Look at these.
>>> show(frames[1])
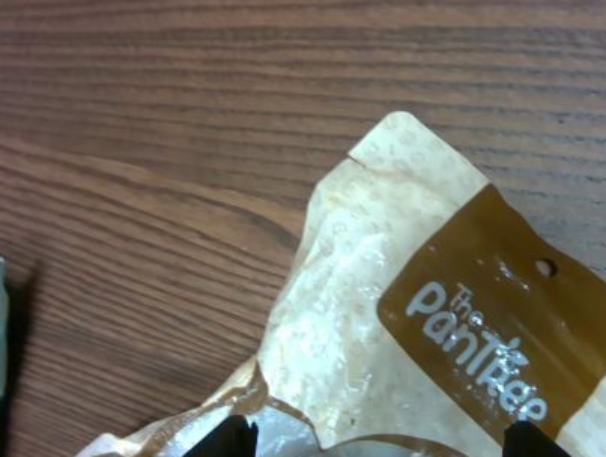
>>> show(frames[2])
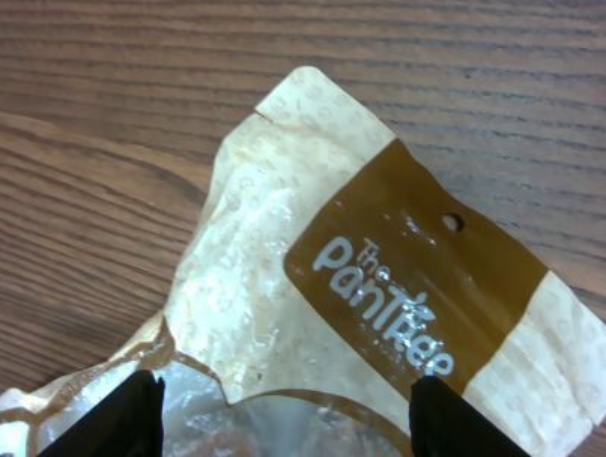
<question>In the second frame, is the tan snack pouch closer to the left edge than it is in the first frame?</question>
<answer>yes</answer>
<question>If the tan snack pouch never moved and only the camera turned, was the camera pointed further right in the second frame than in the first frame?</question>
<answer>yes</answer>
